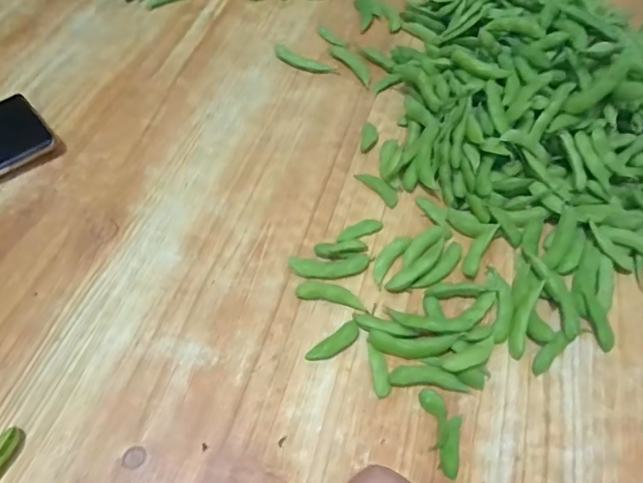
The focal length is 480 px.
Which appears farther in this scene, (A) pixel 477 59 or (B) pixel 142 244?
(A) pixel 477 59

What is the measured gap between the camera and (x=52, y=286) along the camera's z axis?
0.334 m

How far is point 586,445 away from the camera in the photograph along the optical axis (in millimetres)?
285

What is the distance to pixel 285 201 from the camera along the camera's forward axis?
1.251ft

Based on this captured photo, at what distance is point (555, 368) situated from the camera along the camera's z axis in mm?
313

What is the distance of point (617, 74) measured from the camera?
366mm

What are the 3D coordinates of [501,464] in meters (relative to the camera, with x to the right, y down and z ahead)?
(0.105, 0.130, 0.280)

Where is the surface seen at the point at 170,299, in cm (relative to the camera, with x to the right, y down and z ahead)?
(-10.4, 4.0, 33.0)

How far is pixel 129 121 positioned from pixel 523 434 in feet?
1.272

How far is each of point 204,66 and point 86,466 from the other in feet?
1.165

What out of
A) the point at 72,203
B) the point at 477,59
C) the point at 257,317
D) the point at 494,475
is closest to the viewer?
the point at 494,475

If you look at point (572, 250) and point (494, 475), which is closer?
point (494, 475)

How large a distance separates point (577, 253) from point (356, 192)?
0.560 feet

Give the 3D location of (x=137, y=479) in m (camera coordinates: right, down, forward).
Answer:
(-0.103, 0.134, 0.269)

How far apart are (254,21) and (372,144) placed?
0.700 feet

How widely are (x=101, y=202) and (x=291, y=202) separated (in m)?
0.147

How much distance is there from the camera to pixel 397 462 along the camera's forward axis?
0.279 metres

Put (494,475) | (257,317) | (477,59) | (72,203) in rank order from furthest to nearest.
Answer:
(477,59) → (72,203) → (257,317) → (494,475)

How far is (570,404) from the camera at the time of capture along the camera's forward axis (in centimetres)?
29.9

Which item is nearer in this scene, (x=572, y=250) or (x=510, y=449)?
(x=510, y=449)

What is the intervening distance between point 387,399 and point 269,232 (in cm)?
14.8

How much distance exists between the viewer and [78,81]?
17.67 inches

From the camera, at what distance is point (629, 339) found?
32.5 cm
